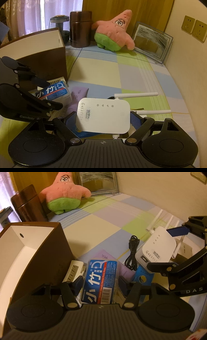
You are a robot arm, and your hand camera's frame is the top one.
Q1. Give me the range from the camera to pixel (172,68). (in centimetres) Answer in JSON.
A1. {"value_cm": 40.7}

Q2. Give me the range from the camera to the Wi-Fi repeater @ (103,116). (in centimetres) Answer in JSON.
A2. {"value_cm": 13.3}

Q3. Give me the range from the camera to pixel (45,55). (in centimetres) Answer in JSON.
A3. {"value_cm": 19.6}

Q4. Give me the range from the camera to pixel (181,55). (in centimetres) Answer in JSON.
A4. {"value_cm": 33.0}

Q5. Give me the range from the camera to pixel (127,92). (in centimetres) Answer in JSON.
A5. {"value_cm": 29.3}

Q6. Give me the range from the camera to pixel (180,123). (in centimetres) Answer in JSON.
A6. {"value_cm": 23.2}

